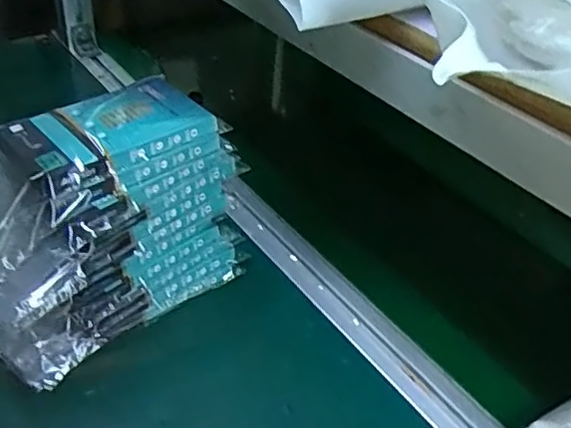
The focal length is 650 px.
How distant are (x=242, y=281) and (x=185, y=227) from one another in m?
0.074

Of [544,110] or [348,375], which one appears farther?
[348,375]

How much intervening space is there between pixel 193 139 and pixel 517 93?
0.225m

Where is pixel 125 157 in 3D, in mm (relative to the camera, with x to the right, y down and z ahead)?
(-108, -38, 429)

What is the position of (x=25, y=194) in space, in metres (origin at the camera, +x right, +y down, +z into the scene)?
(-0.163, -0.012, 0.396)

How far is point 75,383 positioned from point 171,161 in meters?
0.184

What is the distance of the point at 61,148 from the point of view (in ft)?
1.372

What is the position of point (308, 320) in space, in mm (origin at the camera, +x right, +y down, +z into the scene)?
(18, 84, 515)

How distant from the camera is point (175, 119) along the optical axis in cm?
45.1

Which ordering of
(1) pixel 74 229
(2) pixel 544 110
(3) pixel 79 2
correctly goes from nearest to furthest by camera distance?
(2) pixel 544 110 < (1) pixel 74 229 < (3) pixel 79 2

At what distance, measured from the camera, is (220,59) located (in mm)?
1202

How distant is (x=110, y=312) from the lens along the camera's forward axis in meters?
0.450

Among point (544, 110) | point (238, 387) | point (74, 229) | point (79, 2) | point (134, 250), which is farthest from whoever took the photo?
point (79, 2)

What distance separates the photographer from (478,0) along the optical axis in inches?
14.64

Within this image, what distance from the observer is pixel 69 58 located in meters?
0.839

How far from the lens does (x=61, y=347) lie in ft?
1.432

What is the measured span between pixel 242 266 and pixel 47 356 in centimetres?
17.5

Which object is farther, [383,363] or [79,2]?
[79,2]

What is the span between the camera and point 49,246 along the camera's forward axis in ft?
1.315

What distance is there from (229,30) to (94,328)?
759mm

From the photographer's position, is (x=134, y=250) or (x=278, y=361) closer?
(x=134, y=250)

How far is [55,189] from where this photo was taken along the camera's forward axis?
0.398 metres

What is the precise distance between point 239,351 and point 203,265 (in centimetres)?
7.4
